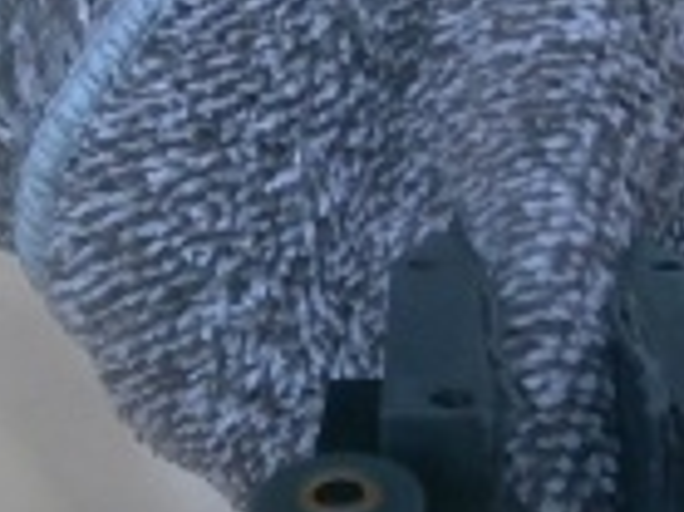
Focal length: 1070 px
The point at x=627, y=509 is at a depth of 8 centimeters.
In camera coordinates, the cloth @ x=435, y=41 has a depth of 9 centimeters.
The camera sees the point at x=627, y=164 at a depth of 9 centimeters.
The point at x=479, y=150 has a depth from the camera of 9 centimeters.
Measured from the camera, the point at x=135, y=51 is 9 centimeters away.
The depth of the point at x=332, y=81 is 9 centimeters.
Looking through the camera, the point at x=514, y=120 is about 9 centimeters away.
